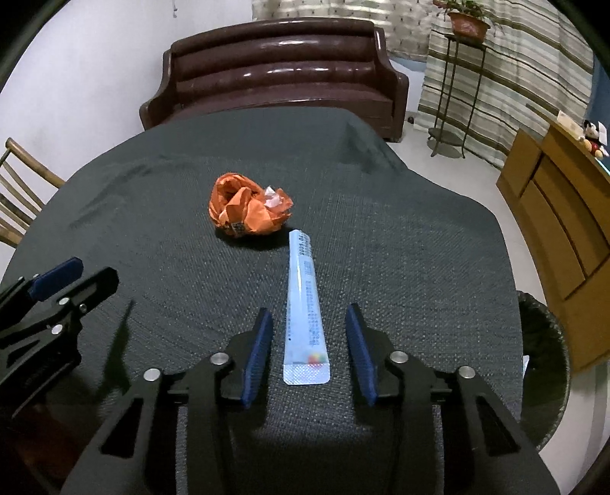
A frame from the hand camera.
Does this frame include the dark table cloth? yes
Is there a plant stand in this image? yes
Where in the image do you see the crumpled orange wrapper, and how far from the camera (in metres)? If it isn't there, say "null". (248, 211), 0.144 metres
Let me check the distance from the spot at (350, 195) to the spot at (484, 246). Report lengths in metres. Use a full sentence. The Euclidean distance from the spot at (350, 195) to the spot at (484, 246) measures 0.120 metres.
